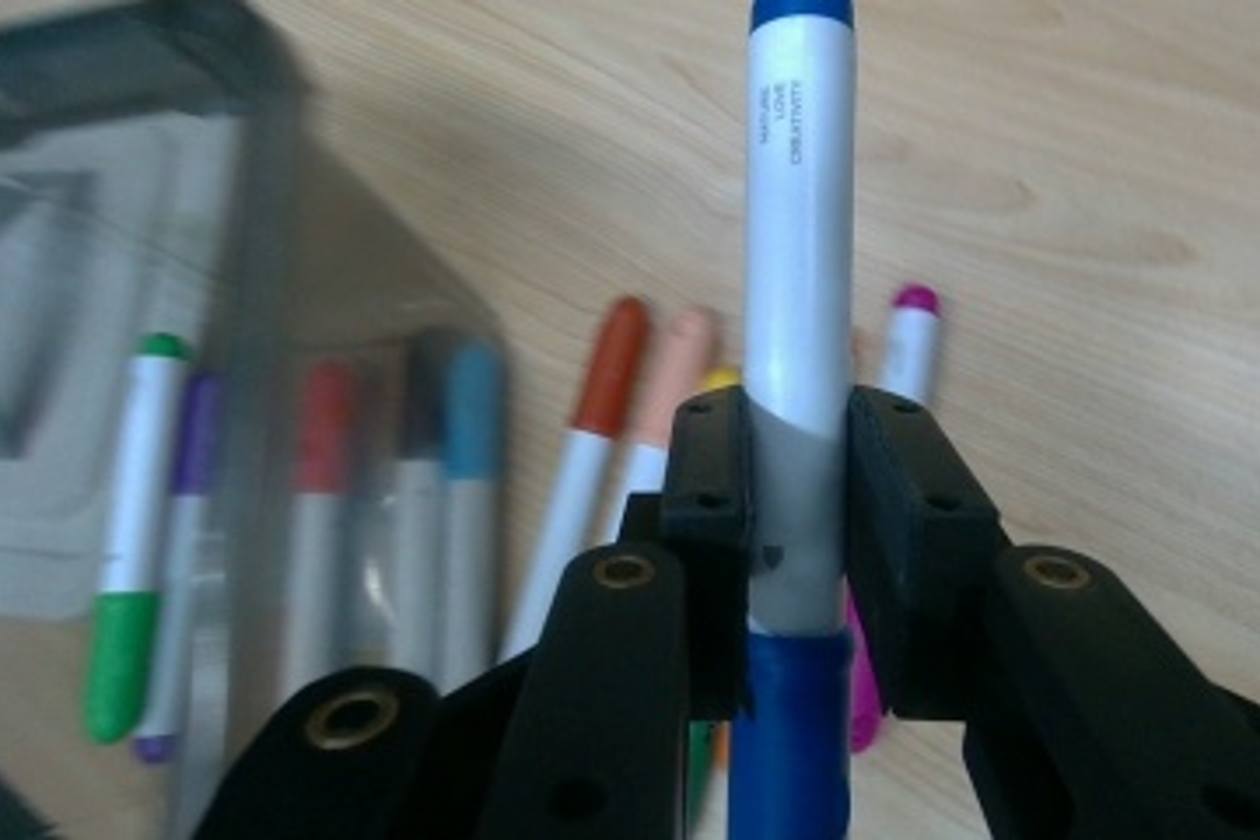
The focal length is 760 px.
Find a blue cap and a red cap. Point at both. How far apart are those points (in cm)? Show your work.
Blue cap: at (477, 379), depth ≈ 25.2 cm
Red cap: at (624, 327), depth ≈ 24.8 cm
Offset in the image plane ≈ 5.2 cm
Depth offset = 25.2 - 24.8 = 0.4 cm
Straight-line distance = sqrt(offset in the image plane^2 + depth offset^2) = sqrt(5.2^2 + 0.4^2) = 5.2 cm
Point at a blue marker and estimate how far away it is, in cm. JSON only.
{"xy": [789, 754], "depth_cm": 9.3}
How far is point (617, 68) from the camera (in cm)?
28.6
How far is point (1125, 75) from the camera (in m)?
0.242
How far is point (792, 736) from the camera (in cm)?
9.4
